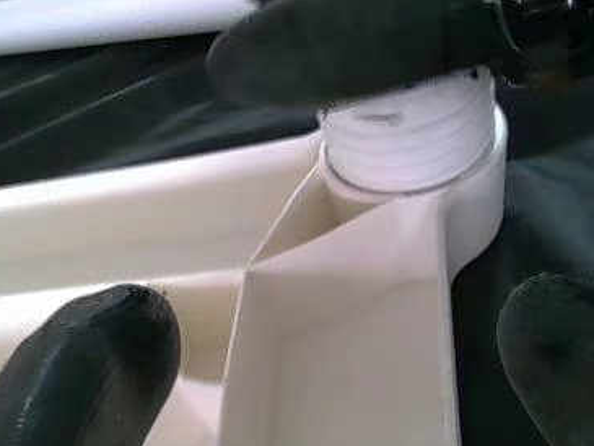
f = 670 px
Q: Tell me which of the spot at pixel (305, 17) and the spot at pixel (580, 131) sits nearer to the lens.
A: The spot at pixel (305, 17).
Q: What's the z-distance of the spot at pixel (526, 75) from the camera?
A: Around 13.9 cm.
Q: Give an estimate of the distance between the spot at pixel (305, 17) and the spot at pixel (446, 292).
A: Around 8.4 cm.
Q: Need depth of the spot at pixel (280, 41) from the camera.
A: Around 13.7 cm.
Q: For my depth test, please say which of the spot at pixel (462, 262) and the spot at pixel (446, 292) is the farther object.
A: The spot at pixel (462, 262).
Q: What depth does the camera see the spot at pixel (334, 266) at?
A: Around 18.2 cm.
Q: How far are the spot at pixel (462, 262) and the spot at pixel (334, 266) from each other?
A: Around 5.5 cm.
